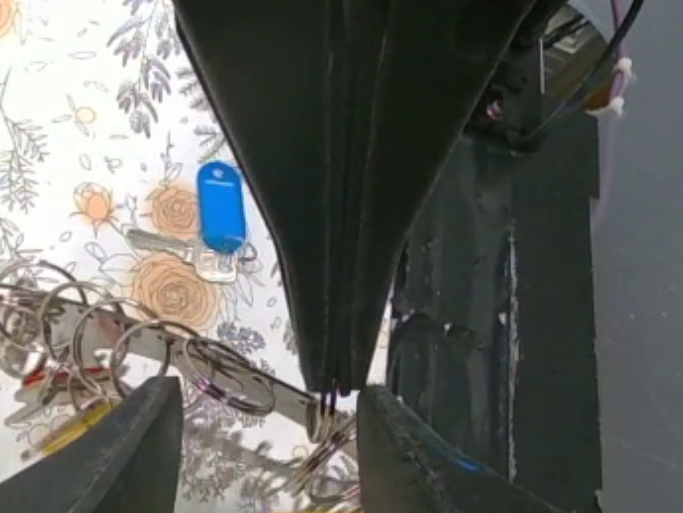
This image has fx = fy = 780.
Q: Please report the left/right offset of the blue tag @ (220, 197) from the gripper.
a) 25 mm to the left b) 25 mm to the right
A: a
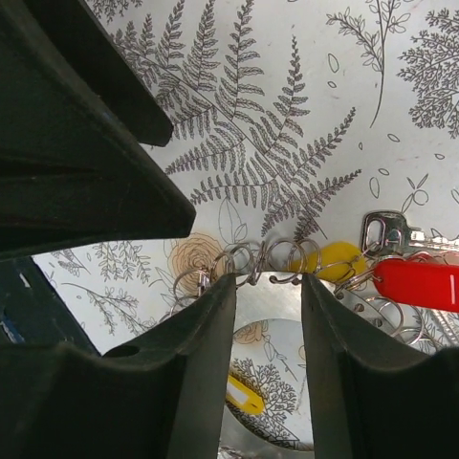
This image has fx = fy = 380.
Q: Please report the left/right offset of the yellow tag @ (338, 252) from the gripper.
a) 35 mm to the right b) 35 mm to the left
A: a
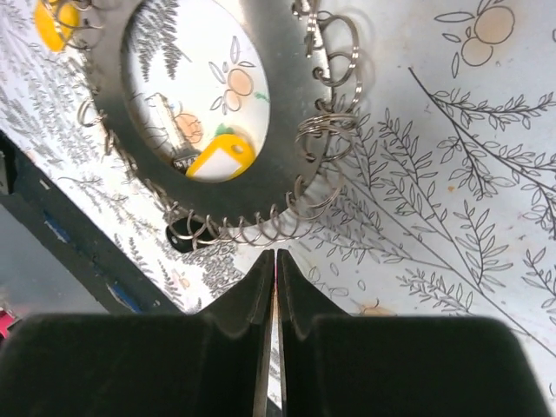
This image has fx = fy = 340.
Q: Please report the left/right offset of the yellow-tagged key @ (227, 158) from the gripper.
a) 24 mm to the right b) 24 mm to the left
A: b
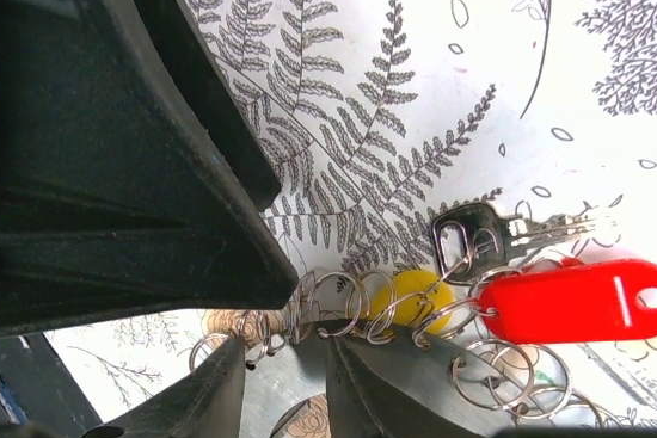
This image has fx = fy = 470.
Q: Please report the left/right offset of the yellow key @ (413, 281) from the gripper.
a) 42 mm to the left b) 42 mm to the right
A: b
